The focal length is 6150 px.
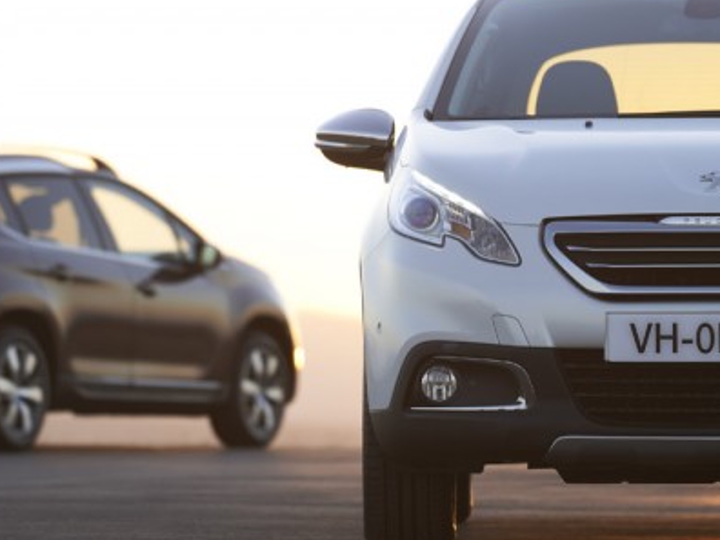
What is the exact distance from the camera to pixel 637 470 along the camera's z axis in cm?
1880

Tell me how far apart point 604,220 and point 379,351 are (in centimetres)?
103

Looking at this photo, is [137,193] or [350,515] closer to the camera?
[350,515]

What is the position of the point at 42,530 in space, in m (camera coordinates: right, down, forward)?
(-1.14, 0.94, 22.17)

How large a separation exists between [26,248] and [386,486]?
686 inches

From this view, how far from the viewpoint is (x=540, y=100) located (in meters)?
21.0

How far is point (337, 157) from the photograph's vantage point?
68.8 feet

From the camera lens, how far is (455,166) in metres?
19.5

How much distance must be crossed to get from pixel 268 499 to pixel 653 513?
224 centimetres

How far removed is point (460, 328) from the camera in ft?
61.9

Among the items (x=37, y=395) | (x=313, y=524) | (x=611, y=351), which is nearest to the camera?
(x=611, y=351)

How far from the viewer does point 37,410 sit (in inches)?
1469

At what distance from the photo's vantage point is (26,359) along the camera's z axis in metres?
37.1

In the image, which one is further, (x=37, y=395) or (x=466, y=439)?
(x=37, y=395)

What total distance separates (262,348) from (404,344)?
75.5 ft

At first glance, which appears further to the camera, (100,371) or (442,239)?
(100,371)

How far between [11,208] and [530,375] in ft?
61.6

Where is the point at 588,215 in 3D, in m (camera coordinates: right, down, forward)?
(0.70, -0.17, 18.82)

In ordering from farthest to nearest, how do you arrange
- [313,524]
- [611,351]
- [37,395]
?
1. [37,395]
2. [313,524]
3. [611,351]

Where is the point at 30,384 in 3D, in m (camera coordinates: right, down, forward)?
(-2.00, 0.69, 37.22)

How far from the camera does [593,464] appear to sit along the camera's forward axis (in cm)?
1875

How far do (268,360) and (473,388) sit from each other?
23.4 m

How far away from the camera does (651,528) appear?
22.9 metres
